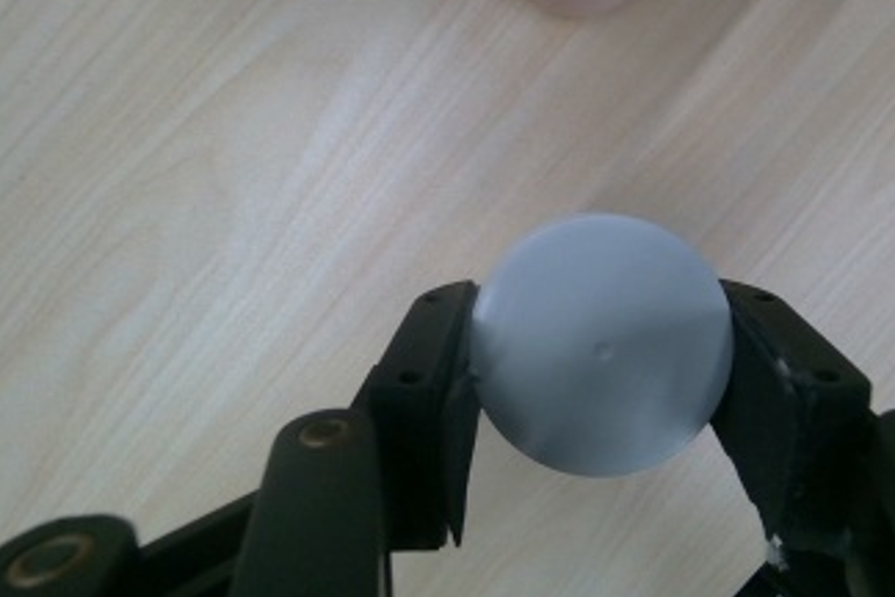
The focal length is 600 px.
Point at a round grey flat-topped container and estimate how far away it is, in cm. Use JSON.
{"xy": [603, 310], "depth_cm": 9.0}
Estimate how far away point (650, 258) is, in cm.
9.0
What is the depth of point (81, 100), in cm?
18.6
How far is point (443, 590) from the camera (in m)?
0.23
